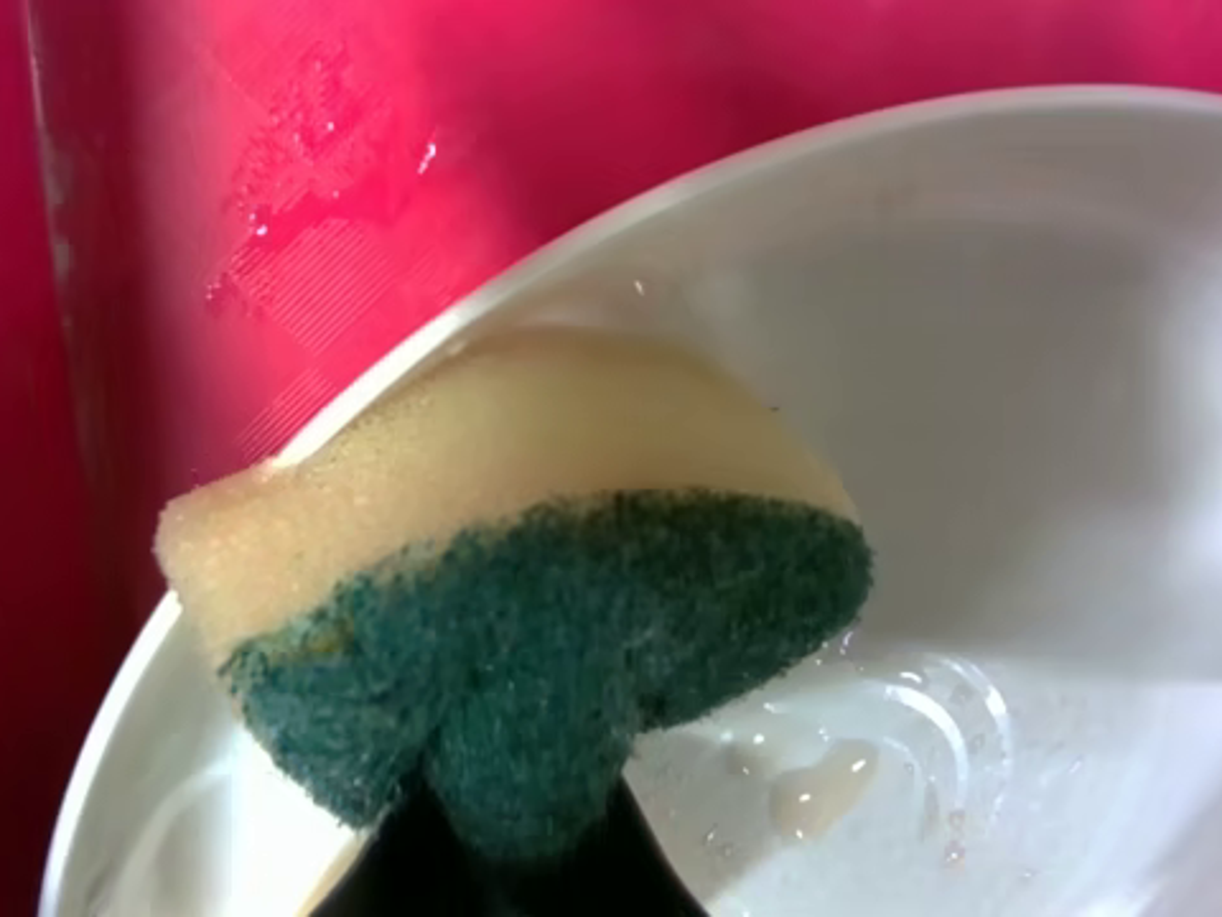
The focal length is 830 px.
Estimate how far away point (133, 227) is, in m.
0.074
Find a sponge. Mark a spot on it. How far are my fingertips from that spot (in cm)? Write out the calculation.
Where the fingertips would meet: pixel (510, 753), depth ≈ 9.5 cm
Sponge: pixel (558, 551), depth ≈ 6.2 cm
Forward = object depth - fingertip depth = 6.2 - 9.5 = -3.3 cm
Right of the fingertips ≈ 0.4 cm
Down from the fingertips ≈ -2.7 cm
Straight-line distance = √(forward² + right² + down²) = √((-3.3)² + 0.4² + (-2.7)²) = 4.3 cm
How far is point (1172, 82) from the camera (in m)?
0.089
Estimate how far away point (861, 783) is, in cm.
10.7
